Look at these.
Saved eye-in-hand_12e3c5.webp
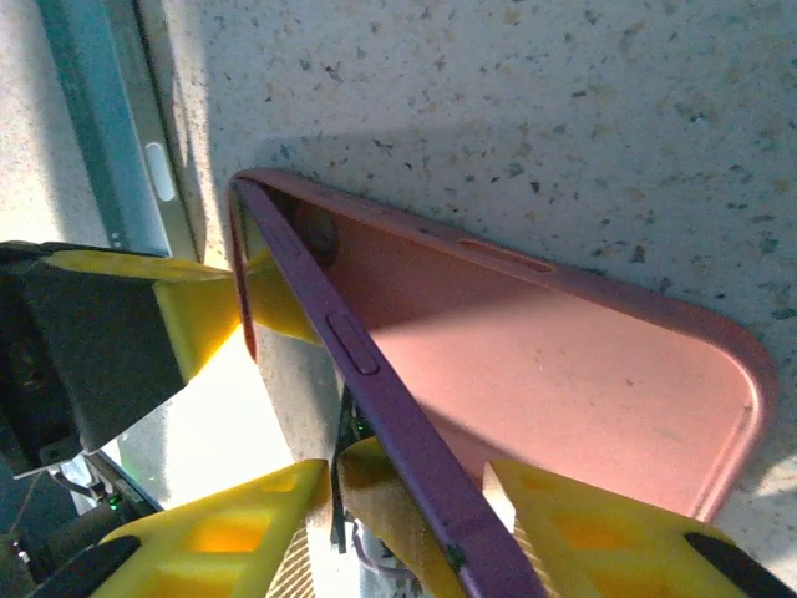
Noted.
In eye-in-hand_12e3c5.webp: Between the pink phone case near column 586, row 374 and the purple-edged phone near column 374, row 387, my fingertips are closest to the purple-edged phone.
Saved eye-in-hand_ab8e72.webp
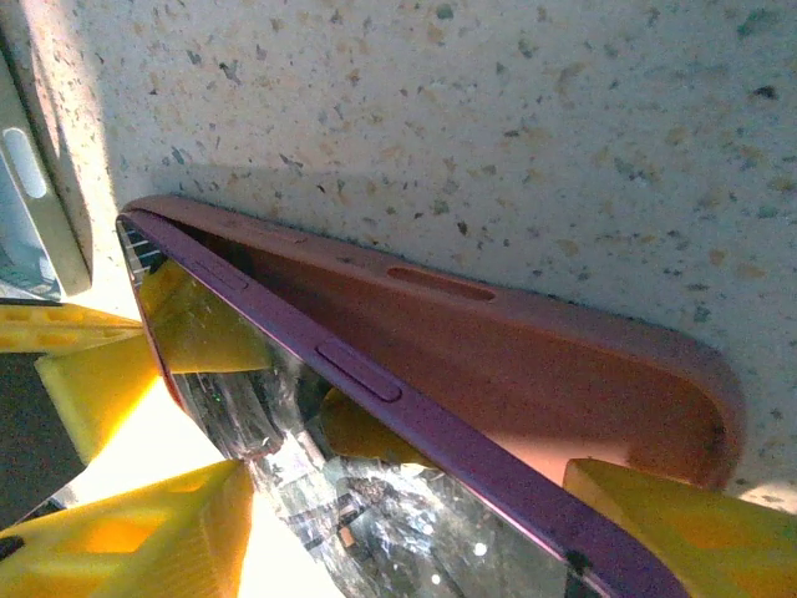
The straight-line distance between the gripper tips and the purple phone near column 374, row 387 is 3 cm.
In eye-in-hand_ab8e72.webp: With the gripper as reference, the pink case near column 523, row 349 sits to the right.
